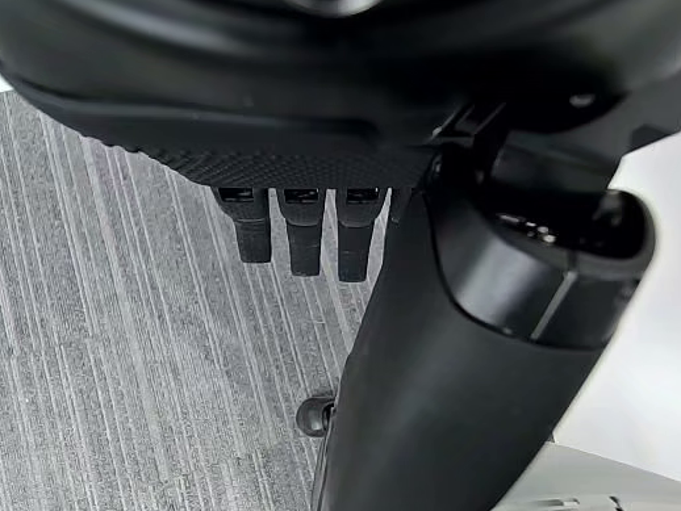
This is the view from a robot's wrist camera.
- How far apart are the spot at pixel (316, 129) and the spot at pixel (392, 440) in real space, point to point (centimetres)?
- 5.2 cm.
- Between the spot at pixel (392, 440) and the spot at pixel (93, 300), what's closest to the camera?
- The spot at pixel (392, 440).
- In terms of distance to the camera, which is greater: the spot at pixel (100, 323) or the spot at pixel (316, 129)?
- The spot at pixel (100, 323).
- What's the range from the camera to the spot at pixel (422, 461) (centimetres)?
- 6.7 cm.
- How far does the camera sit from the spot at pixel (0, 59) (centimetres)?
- 5.4 cm.
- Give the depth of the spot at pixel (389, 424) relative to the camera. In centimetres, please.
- 6.6 cm.
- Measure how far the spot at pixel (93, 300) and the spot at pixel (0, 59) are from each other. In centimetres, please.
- 59.5 cm.
